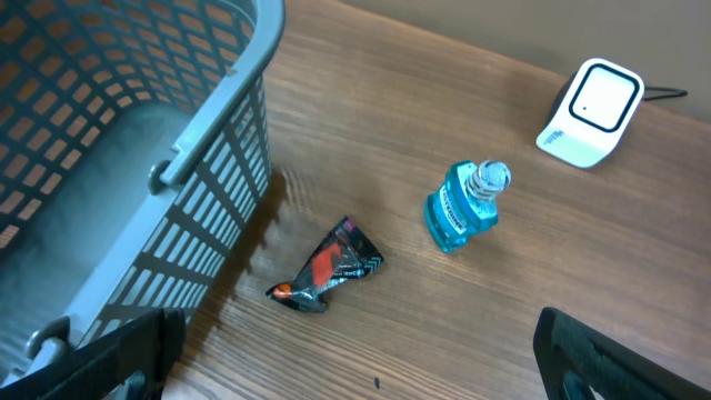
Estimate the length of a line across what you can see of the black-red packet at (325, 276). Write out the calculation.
True size ~ 12.5 cm
Edge pixels: (292, 308), (366, 237)
Apparent size = sqrt((366 - 292)**2 + (308 - 237)**2) = 103 px
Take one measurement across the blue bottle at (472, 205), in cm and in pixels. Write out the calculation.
True size ~ 7.3 cm
Edge pixels: (449, 170), (487, 228)
Apparent size = sqrt((487 - 449)**2 + (228 - 170)**2) = 69 px
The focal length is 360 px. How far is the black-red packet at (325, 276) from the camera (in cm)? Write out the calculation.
Depth = focal length * true size / apparent size = 360 * 12.5 / 103 = 43.7 cm
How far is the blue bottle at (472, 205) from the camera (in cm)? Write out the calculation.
Depth = focal length * true size / apparent size = 360 * 7.3 / 69 = 38.1 cm
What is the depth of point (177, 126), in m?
0.493
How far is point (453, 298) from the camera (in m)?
0.461
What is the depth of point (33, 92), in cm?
37.7
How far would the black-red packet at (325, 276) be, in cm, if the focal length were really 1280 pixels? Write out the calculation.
Depth = focal length * true size / apparent size = 1280 * 12.5 / 103 = 155.3 cm
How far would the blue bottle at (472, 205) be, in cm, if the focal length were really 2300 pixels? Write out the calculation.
Depth = focal length * true size / apparent size = 2300 * 7.3 / 69 = 243.3 cm
